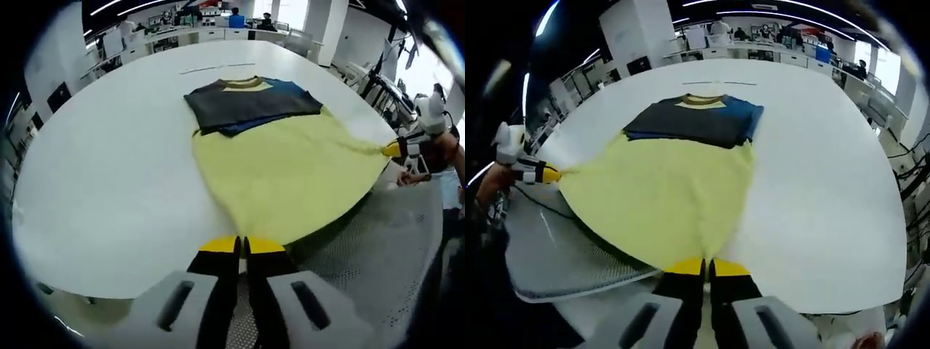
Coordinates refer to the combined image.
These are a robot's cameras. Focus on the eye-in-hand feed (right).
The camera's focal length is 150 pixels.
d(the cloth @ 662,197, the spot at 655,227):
44 millimeters
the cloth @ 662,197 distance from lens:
199 millimeters
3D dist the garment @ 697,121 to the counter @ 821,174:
260 millimeters
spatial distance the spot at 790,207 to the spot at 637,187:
222 millimeters
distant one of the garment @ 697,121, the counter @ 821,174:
the garment
